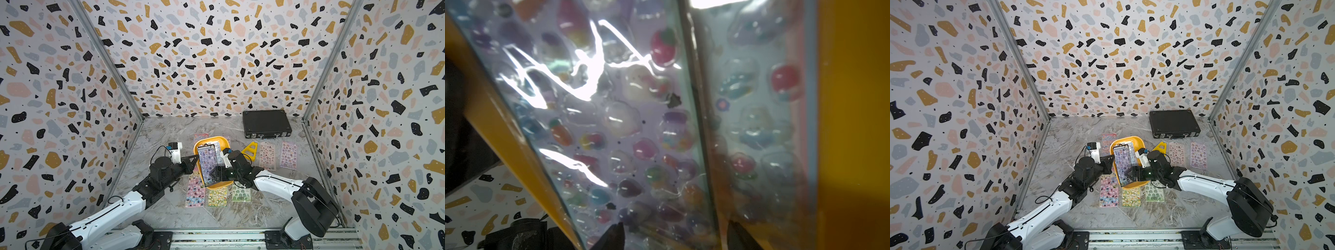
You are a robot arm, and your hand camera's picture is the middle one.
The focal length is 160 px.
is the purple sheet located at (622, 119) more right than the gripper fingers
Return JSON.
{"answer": false}

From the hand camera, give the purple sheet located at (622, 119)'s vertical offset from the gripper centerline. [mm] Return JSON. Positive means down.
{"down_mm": -62}

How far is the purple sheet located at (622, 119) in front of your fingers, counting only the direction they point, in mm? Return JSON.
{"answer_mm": 6}

